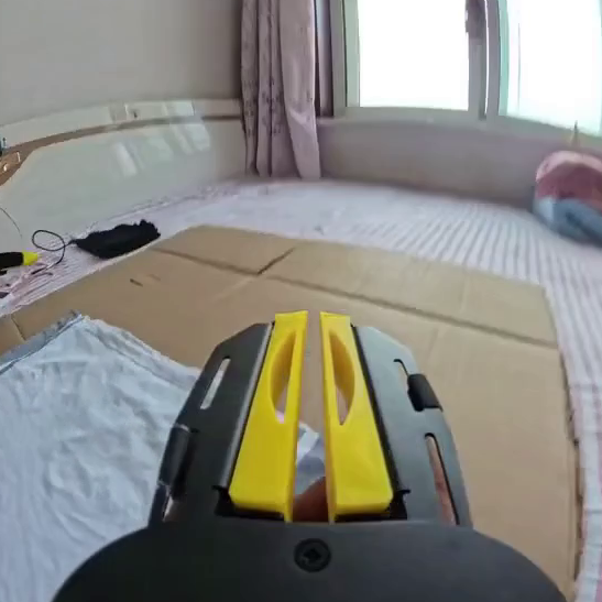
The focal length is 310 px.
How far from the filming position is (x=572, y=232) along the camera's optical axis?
97.7 cm

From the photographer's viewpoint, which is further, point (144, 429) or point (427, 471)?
point (144, 429)

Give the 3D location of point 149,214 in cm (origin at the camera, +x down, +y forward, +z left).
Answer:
(-43.6, 139.9, 74.9)

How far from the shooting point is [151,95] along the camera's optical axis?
1.453 metres

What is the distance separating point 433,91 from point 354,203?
1204mm

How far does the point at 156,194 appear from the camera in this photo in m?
1.609

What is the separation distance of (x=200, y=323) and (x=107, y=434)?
0.916 feet

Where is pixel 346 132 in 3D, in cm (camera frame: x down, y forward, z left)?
(-110.1, 184.9, -28.7)

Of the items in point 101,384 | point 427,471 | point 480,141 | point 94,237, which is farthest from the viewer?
point 480,141

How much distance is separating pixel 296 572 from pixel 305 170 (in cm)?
217.0

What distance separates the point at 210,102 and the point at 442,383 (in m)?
2.144

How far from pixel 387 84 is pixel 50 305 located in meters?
2.371

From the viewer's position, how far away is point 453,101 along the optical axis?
1680 millimetres

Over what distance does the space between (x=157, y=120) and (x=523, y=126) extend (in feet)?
7.057

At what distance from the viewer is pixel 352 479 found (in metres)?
0.061

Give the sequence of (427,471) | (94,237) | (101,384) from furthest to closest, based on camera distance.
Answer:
(94,237) > (101,384) > (427,471)

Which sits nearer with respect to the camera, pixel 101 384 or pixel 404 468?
pixel 404 468

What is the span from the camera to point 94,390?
1.297ft

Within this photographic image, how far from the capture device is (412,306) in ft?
1.899

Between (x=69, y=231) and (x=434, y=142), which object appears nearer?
(x=69, y=231)

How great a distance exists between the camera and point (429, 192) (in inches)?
65.75

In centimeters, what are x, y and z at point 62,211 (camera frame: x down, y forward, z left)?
(-43.3, 117.2, 111.9)

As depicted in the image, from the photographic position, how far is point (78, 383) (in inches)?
16.01
